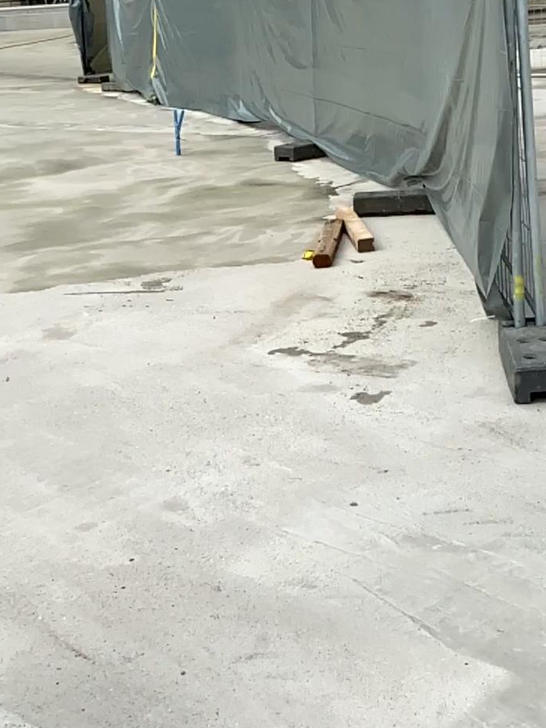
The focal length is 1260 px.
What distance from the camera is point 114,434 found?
14.8 feet

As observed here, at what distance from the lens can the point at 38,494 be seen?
4.08m

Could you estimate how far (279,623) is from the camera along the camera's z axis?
126 inches

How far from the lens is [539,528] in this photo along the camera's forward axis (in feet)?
11.9

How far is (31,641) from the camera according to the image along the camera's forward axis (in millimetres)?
3181

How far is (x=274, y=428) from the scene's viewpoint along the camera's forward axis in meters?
4.51

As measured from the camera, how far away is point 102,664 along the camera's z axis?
10.0ft

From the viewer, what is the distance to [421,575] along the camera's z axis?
3.40 meters
